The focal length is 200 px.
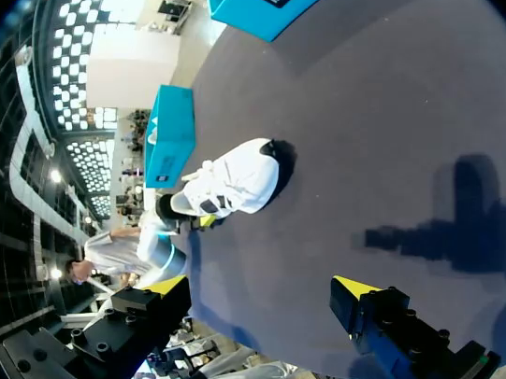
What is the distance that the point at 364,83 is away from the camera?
7.65 inches

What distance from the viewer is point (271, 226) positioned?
337mm

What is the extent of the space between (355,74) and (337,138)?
97 millimetres

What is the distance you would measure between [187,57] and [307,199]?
5.117 m

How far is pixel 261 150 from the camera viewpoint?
27.7cm

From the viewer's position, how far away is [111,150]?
573.0 centimetres

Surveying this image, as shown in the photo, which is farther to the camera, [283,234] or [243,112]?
[243,112]

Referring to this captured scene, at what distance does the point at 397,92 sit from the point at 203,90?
0.608m

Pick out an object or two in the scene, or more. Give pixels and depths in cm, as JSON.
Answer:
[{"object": "shoe", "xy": [234, 185], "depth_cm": 31.1}]

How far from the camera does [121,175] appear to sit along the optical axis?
20.008ft

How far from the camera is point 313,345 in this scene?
24.6 centimetres

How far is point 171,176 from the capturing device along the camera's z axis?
31.27 inches

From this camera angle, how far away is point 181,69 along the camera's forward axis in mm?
4134

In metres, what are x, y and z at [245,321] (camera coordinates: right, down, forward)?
(-0.022, 0.330, 0.412)

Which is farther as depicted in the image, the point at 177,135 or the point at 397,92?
the point at 177,135

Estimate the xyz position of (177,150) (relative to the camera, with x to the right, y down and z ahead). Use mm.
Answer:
(-258, -138, 639)

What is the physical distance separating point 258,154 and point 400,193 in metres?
0.193

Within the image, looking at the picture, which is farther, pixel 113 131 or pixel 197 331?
pixel 113 131
